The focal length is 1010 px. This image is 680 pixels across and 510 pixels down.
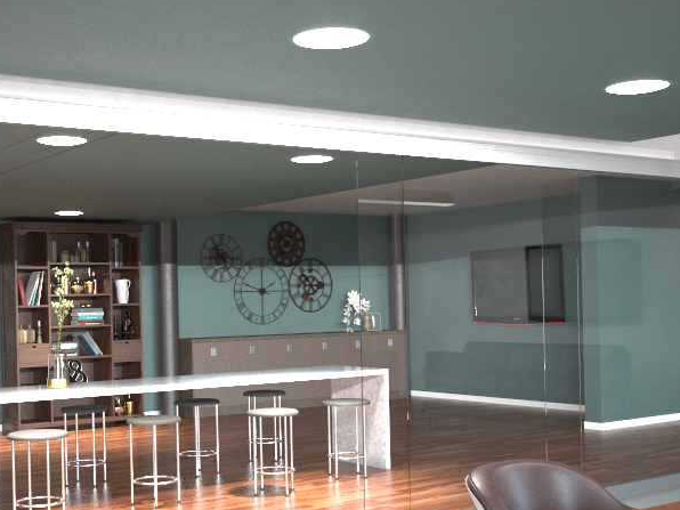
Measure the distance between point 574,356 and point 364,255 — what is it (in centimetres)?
157

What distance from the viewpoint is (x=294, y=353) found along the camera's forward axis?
1116cm

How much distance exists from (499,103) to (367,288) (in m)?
1.03

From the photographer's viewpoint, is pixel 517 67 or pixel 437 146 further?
pixel 437 146

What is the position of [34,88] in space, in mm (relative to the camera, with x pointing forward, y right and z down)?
(3754, -1143, -624)

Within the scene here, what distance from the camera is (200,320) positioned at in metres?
10.9

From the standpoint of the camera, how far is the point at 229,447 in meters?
8.17

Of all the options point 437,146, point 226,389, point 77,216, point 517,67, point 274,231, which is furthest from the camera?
point 274,231

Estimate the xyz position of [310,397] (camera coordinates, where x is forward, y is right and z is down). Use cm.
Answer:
(1127, -33, 160)

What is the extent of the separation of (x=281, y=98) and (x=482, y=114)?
41.7 inches

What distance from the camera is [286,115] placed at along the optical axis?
4.46m

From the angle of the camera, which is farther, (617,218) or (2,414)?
(2,414)

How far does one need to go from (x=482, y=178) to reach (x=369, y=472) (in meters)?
1.63

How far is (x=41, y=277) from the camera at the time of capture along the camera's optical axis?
370 inches

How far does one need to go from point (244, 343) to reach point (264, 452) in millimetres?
2973

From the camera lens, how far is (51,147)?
5.35 m

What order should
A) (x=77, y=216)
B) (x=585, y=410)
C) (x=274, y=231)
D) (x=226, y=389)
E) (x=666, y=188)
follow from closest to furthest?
(x=585, y=410) → (x=666, y=188) → (x=77, y=216) → (x=226, y=389) → (x=274, y=231)

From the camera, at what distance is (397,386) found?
16.1ft

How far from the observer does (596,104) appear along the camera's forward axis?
4.67 metres

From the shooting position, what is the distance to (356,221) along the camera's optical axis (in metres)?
12.3

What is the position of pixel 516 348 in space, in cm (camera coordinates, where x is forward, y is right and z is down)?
(541, 93, 50)

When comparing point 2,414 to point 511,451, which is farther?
point 2,414

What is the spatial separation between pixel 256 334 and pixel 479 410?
20.8 ft
